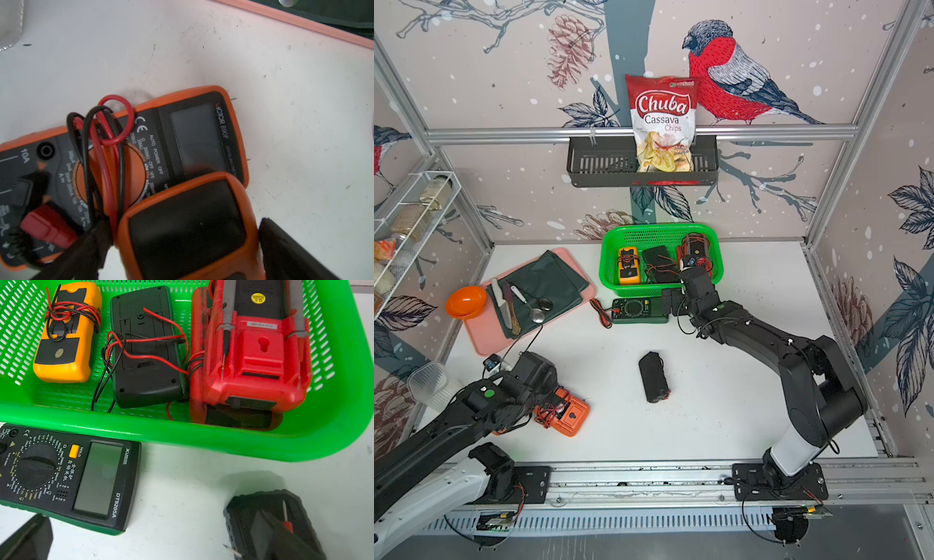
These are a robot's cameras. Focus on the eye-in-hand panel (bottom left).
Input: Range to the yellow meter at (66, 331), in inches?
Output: 9.4 inches
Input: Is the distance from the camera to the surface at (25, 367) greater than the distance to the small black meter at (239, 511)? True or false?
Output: true
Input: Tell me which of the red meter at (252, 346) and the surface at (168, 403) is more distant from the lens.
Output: the surface at (168, 403)
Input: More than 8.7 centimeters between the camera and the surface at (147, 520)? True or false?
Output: true
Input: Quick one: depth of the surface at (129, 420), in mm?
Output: 150 millimeters
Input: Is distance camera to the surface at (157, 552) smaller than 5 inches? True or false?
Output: false
